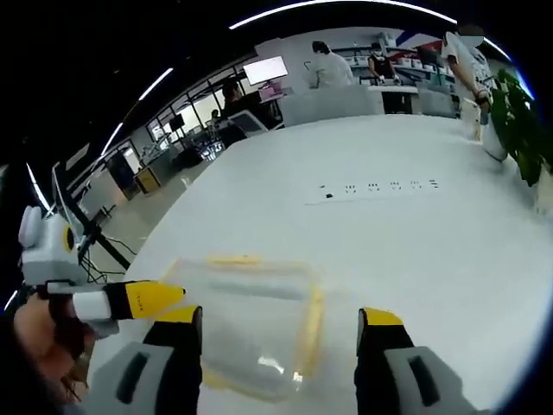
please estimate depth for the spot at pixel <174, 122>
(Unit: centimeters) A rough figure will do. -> 340
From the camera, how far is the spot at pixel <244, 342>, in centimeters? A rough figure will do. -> 17
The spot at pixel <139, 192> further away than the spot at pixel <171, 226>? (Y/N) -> Y.
